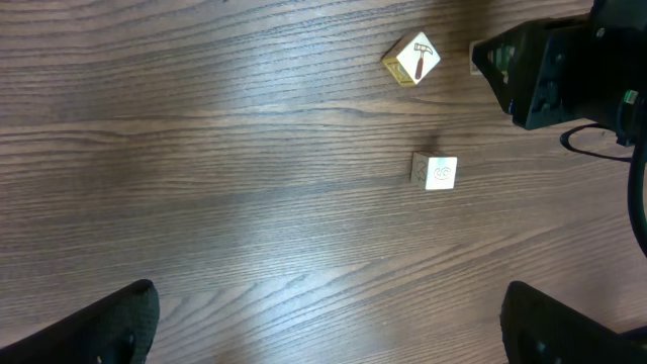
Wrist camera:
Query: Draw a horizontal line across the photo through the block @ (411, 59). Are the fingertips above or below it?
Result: below
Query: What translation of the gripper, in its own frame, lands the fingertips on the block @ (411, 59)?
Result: 7.1 cm to the right / 4.5 cm up / 21.2 cm forward
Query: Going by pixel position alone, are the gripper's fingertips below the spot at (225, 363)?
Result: no
